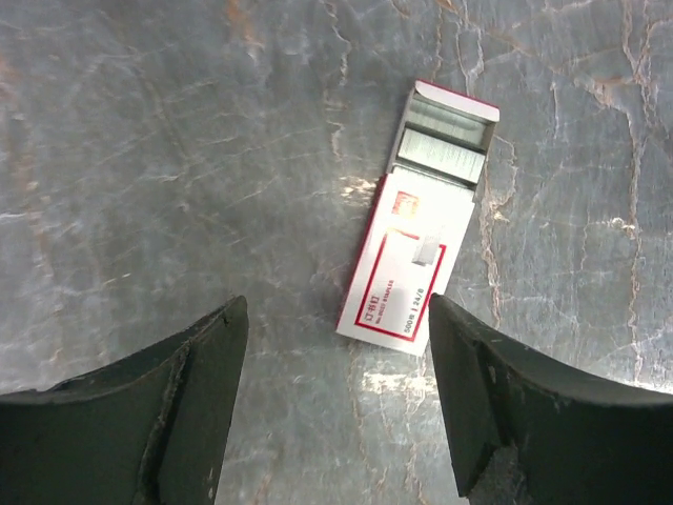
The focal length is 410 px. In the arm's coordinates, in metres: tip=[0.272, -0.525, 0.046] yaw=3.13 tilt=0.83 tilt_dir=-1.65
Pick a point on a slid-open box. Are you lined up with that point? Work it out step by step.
Slid-open box: pixel (424, 205)
Where the gripper would land if it went straight down: (332, 295)
Gap right in the image ≈ 0.038 m
Gap up in the image ≈ 0.037 m
Image right, in the arm's axes = (cos(yaw), sin(yaw)) = (cos(3.13), sin(3.13)) = (-1.000, 0.012)
Image up, in the arm's axes = (-sin(yaw), cos(yaw)) = (-0.012, -1.000)
Move = gap right × image right + gap up × image up = 0.038 × (-1.000, 0.012) + 0.037 × (-0.012, -1.000) = (-0.038, -0.037) m
Target = tip + move = (0.272, -0.525) + (-0.038, -0.037) = (0.234, -0.562) m
Length of the move = √((-0.038)² + (-0.037)²) = 0.053 m
Lined up (within 0.02 m)? 0.053 ≥ 0.02, so no
